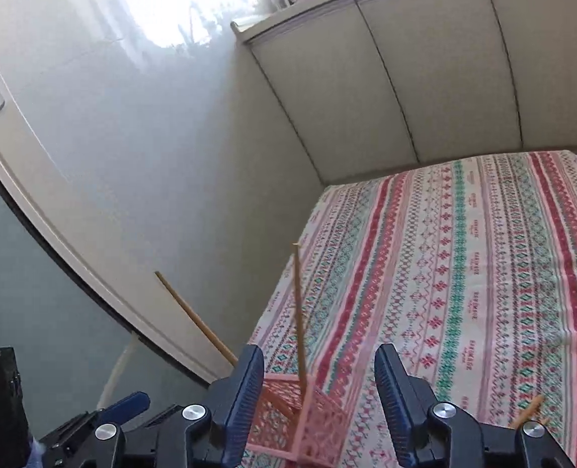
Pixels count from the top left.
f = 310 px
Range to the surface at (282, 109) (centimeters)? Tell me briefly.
Roughly 110.2 centimeters from the viewpoint.
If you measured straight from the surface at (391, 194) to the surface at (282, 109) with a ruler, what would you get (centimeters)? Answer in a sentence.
It comes to 69.1 centimeters.
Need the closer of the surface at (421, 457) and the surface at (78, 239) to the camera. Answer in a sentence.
The nearer one is the surface at (421, 457).
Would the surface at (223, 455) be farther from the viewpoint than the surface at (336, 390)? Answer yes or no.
no
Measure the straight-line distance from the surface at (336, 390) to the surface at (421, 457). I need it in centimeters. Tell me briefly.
Just about 30.8 centimeters.
